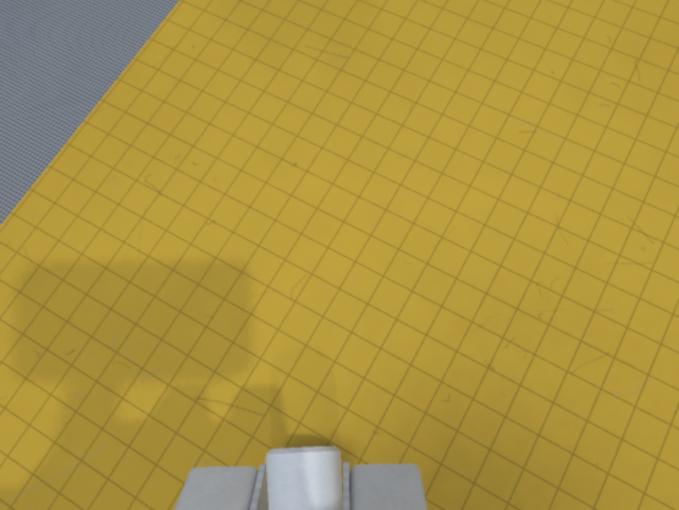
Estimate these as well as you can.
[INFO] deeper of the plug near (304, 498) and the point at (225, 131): The point at (225, 131)
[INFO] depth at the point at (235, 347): 214 mm
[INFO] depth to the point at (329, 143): 240 mm
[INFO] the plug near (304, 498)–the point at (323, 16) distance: 203 mm
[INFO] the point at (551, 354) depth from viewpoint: 202 mm
